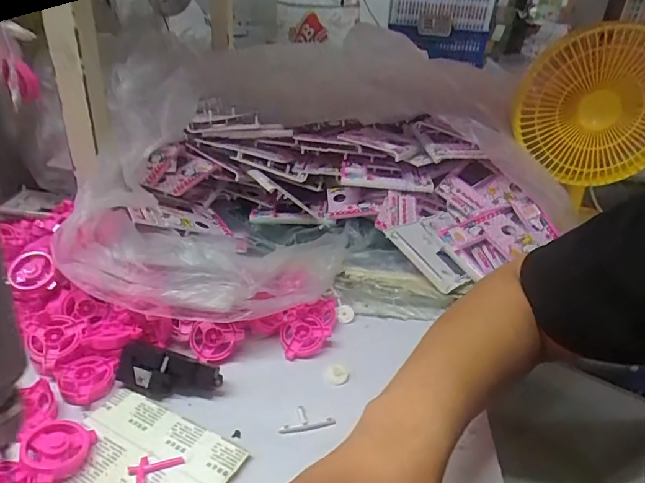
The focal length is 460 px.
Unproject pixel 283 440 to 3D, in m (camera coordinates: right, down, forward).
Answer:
(-0.034, 0.174, 0.401)

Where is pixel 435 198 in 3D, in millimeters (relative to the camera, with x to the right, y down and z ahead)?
(177, -68, 723)

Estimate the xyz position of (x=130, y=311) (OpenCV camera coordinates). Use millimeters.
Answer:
(-197, 71, 471)

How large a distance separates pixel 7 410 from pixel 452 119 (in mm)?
611

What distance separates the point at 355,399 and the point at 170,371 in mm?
179

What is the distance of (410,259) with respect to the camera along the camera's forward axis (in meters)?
0.617

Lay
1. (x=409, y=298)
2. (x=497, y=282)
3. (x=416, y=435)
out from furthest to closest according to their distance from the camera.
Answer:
(x=409, y=298), (x=497, y=282), (x=416, y=435)

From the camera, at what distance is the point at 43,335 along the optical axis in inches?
17.71

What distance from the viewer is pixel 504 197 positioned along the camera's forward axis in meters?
0.714

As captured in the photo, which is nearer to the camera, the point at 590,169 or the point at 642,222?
the point at 642,222

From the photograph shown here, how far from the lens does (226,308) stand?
18.18 inches

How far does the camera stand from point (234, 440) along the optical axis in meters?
0.395

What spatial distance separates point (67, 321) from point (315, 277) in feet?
0.869

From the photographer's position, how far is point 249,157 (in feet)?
2.335

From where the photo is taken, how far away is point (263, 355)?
0.494m

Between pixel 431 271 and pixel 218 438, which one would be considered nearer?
pixel 218 438

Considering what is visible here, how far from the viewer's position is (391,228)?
0.633 meters

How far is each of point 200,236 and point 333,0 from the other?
53.82 inches

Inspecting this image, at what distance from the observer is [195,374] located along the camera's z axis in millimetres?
439

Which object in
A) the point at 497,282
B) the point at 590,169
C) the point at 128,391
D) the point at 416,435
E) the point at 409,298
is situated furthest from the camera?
the point at 590,169

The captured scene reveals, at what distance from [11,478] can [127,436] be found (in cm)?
8.4

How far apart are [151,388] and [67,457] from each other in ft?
0.283

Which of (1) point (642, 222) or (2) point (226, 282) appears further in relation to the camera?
(2) point (226, 282)
